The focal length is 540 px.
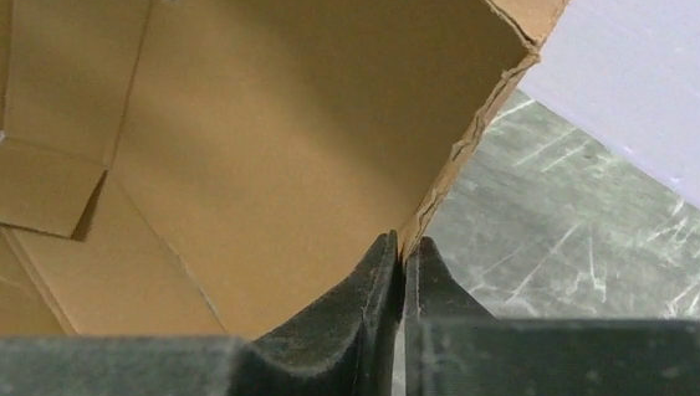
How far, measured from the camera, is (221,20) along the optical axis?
223mm

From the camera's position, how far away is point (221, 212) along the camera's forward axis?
0.272 meters

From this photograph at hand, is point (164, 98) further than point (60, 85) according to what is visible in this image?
No

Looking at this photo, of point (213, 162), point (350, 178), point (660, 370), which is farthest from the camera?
point (213, 162)

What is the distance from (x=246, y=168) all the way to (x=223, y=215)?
0.038 m

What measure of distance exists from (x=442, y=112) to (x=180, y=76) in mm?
144

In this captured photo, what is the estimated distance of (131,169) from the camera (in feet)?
1.053

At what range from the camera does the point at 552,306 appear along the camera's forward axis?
363 millimetres

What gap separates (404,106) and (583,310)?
26.6 cm

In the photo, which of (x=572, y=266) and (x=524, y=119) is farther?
(x=524, y=119)

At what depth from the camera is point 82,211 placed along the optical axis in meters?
0.321

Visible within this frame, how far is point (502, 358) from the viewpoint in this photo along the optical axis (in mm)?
32

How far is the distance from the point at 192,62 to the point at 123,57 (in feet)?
0.179

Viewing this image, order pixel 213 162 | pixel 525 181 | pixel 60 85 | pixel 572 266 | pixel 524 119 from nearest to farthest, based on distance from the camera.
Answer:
pixel 213 162, pixel 60 85, pixel 572 266, pixel 525 181, pixel 524 119

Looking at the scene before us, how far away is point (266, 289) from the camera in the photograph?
0.267 metres

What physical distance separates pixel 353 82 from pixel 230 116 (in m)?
0.076

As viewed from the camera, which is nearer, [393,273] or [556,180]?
[393,273]

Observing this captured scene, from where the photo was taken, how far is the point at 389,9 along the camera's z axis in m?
0.161

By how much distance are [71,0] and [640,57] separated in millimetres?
392

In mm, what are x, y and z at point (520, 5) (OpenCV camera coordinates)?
(41, -46, 124)

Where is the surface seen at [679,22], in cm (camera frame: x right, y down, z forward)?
(25.1, -13.4, 37.6)

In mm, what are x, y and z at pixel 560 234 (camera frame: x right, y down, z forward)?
(162, 28, 399)

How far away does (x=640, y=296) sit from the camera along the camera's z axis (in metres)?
0.381
